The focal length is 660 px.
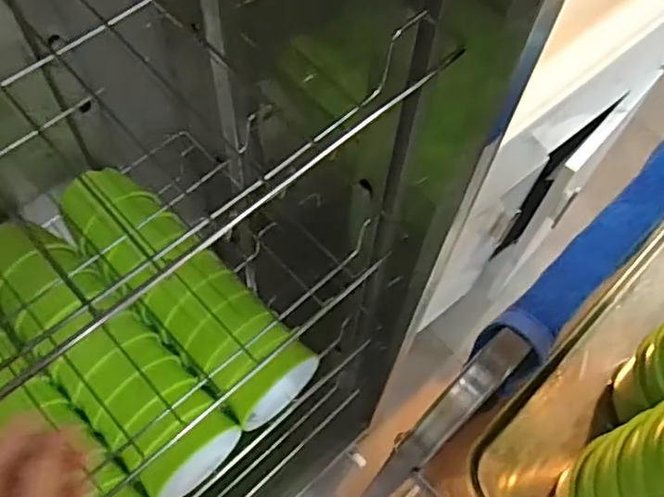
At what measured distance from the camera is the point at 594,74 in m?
0.745

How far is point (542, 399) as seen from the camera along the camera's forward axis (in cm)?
57.4

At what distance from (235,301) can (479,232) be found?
46.2 centimetres

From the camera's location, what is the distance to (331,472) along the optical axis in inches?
46.15

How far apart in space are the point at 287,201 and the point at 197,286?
0.182 meters

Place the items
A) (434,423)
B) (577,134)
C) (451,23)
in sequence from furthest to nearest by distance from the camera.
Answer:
(577,134), (434,423), (451,23)

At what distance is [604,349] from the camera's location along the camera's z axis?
0.611 m

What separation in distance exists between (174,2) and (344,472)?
852mm

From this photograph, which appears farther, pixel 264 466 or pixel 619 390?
pixel 264 466

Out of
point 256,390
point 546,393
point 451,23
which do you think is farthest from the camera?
point 256,390

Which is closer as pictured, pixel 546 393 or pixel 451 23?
pixel 451 23

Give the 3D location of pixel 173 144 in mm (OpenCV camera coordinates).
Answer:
(-204, -135, 852)

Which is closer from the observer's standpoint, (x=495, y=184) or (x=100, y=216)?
(x=100, y=216)

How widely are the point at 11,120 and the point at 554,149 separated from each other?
2.119 feet

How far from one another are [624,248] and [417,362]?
2.795 feet

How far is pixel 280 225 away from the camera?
0.842 metres

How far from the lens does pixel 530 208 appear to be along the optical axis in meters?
0.969

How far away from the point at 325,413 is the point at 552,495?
17.00 inches

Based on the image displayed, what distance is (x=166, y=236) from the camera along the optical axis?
28.18 inches

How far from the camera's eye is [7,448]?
0.388 metres

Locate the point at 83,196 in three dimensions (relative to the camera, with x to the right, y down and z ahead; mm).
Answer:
(-279, -59, 738)

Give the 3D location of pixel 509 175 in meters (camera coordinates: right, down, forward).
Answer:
(0.239, -0.098, 0.888)

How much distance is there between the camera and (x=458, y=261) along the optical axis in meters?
1.116
